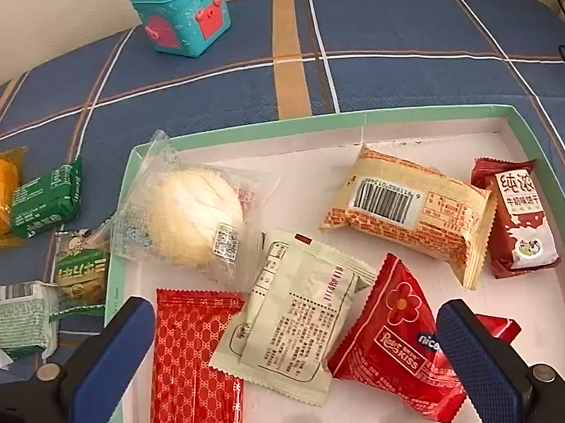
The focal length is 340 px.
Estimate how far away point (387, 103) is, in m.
0.258
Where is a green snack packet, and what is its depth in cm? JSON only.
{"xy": [45, 201], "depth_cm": 22.3}
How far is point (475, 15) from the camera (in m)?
0.329
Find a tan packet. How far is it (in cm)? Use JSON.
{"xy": [401, 201], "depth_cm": 17.6}
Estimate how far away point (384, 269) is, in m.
0.161
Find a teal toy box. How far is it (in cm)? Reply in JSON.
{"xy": [180, 7], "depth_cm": 26.8}
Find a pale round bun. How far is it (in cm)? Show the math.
Position in the image: (186, 206)
Endpoints: (155, 251), (225, 180)
Apparent size = √((225 − 155)² + (251 − 180)²) = 100 px
True size ≈ 5.7 cm
Distance from the camera = focal length × true size / apparent size = 340 × 5.7 / 100 = 19.4 cm
